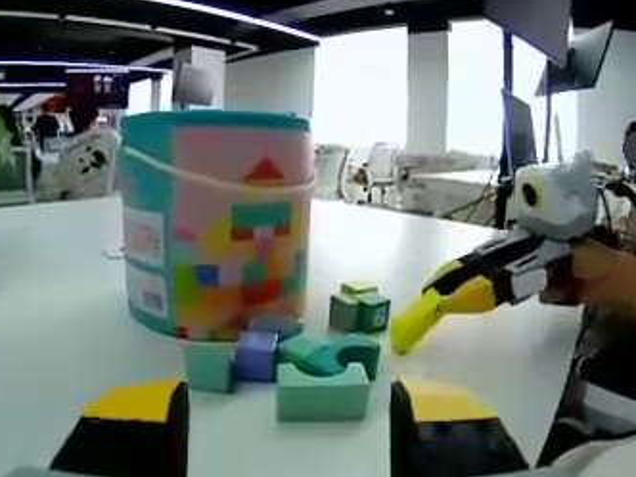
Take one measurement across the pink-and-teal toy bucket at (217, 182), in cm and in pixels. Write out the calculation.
Actual size: about 17.0 cm
Edges: (123, 225), (307, 225)
Size in the image = 307 - 123 = 184 px
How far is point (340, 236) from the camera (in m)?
0.768
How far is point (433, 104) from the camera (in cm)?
461.3
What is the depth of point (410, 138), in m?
4.809
